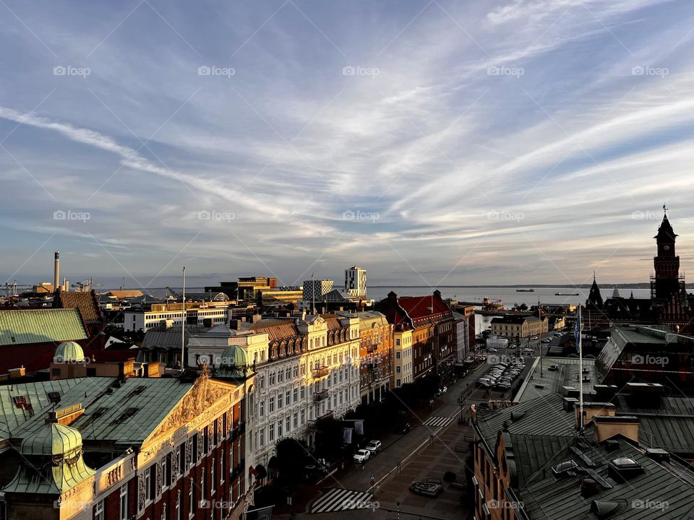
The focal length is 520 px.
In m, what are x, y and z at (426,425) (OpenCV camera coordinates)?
(10.94, 22.93, 71.56)

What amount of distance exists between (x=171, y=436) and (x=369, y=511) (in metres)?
25.1

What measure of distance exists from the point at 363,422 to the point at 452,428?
13.0 meters

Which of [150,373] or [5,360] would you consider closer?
[150,373]

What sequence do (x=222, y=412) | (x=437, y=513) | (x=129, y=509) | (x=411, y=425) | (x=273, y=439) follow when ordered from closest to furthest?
(x=129, y=509)
(x=222, y=412)
(x=437, y=513)
(x=273, y=439)
(x=411, y=425)

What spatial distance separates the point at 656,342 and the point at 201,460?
40.3 metres

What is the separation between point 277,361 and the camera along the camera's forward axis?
52.8 m

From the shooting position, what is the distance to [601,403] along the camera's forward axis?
27016 mm

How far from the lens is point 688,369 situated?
4553 centimetres

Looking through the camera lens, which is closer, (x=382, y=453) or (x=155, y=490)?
(x=155, y=490)

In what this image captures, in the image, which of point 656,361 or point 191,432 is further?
point 656,361

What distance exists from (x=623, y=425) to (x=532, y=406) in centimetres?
1004

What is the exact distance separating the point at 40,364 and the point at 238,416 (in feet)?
96.7

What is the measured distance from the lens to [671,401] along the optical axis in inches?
1271

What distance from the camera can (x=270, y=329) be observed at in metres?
54.8

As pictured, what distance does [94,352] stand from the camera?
59.8 meters

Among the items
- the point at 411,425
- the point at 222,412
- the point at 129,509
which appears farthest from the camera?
the point at 411,425

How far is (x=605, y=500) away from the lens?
17906mm

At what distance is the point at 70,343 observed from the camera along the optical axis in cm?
3738

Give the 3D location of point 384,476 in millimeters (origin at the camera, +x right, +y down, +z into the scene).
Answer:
(3779, 21975, 52562)

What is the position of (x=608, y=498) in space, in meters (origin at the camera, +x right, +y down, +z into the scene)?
(9.15, 8.37, 18.14)

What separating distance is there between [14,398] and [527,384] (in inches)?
1550

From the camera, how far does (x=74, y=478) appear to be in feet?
55.6
